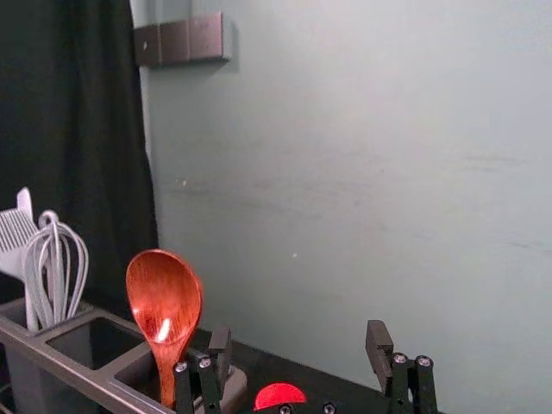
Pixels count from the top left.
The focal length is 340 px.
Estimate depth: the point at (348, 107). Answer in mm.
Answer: 673
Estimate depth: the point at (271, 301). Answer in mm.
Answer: 851
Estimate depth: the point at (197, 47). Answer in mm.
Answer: 747
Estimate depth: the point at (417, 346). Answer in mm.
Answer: 708
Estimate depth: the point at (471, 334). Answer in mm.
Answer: 656
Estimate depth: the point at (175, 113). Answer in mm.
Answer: 864
